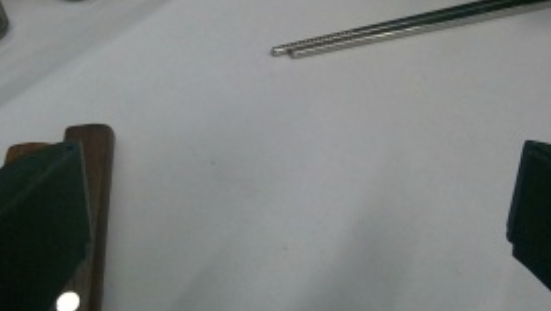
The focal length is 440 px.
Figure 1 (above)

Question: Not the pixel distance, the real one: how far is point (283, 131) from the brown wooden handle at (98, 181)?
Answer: 0.070 m

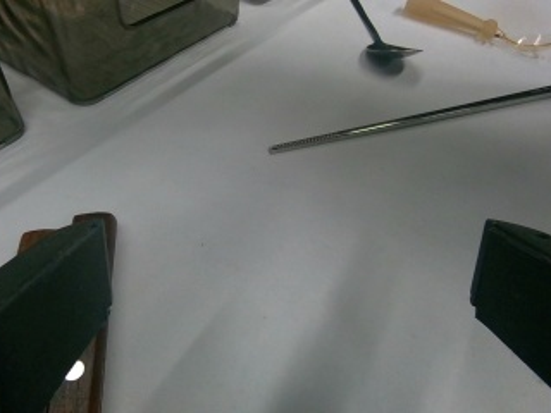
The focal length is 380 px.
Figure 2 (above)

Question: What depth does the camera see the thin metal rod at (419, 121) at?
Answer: 0.234 m

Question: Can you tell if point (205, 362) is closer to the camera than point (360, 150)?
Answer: yes

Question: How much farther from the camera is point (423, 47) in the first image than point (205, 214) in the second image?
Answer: 0.047 m

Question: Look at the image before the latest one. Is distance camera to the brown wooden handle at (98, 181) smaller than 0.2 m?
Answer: yes

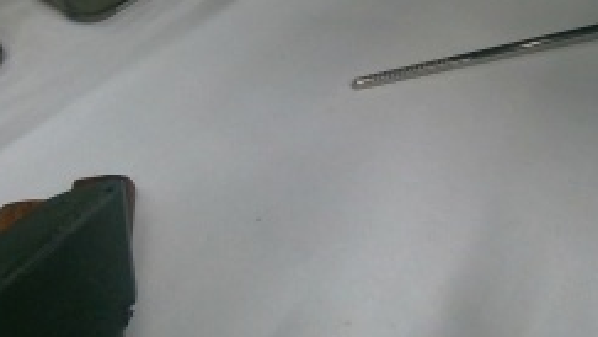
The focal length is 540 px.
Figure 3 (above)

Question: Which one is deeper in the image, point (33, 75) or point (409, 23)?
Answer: point (409, 23)

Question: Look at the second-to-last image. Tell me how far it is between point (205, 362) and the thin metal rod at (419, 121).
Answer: 0.188 m

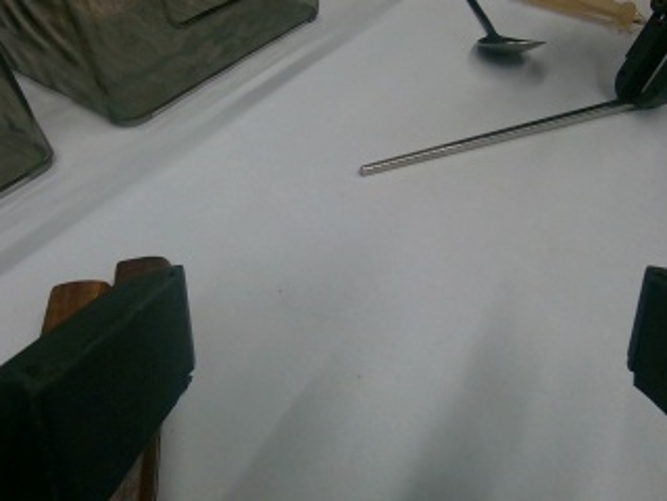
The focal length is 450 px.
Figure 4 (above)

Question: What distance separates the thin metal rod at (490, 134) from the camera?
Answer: 0.213 m

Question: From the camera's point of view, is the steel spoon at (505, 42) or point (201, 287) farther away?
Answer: the steel spoon at (505, 42)

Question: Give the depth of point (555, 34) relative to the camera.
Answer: 0.288 m

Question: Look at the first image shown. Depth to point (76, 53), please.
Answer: 0.179 m

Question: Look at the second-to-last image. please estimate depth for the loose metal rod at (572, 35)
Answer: 0.223 m

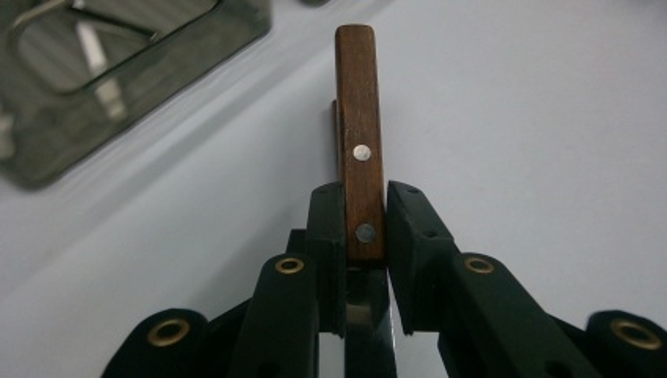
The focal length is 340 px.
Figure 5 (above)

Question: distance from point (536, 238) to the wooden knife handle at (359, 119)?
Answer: 0.111 m

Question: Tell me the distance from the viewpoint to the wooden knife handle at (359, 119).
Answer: 0.096 m

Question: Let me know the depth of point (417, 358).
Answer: 0.125 m

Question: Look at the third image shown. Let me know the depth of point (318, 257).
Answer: 0.150 m

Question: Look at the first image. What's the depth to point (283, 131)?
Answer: 0.171 m

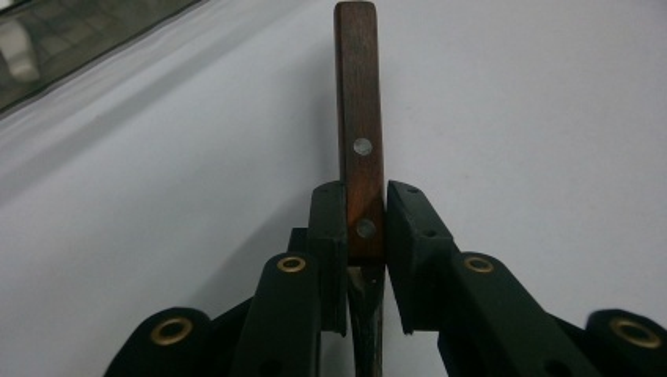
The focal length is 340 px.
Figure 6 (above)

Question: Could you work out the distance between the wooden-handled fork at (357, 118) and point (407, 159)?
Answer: 0.051 m

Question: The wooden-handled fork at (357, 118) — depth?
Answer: 0.094 m

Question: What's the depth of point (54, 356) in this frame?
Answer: 0.096 m

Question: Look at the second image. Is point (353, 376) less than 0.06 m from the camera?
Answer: no

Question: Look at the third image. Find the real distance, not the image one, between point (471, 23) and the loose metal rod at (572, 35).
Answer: 0.045 m

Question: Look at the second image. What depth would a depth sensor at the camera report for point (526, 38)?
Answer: 0.340 m

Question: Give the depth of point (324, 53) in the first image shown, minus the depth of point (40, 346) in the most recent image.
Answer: 0.103 m

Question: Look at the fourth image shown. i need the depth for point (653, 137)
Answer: 0.221 m

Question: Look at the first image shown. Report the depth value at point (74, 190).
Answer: 0.078 m

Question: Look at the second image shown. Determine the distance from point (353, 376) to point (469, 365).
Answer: 0.045 m

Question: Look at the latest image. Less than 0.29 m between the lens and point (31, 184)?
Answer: yes

